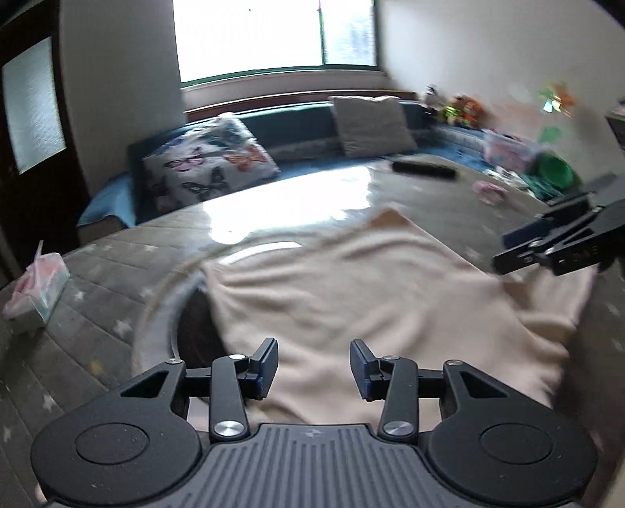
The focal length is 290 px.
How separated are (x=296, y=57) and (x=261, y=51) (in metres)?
0.352

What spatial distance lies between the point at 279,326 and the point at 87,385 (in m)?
0.207

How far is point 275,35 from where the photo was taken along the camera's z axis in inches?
77.60

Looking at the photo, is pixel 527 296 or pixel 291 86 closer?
pixel 527 296

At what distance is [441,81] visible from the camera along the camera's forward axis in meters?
1.945

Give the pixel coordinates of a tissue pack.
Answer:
(37, 289)

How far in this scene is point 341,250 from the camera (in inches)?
14.03

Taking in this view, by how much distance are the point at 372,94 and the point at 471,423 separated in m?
2.897

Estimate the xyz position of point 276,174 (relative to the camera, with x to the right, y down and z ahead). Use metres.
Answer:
(-0.208, -0.560, 1.563)

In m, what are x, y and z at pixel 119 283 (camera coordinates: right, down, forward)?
(-0.266, 0.012, 0.333)

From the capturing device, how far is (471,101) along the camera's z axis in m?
1.756

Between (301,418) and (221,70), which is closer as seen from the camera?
(301,418)

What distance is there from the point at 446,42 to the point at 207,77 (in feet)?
6.834

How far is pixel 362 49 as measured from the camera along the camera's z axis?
2344 mm

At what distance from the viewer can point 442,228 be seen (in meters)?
0.390

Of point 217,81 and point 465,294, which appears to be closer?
point 465,294

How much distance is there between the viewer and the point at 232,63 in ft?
6.535

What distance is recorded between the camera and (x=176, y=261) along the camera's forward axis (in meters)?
0.364
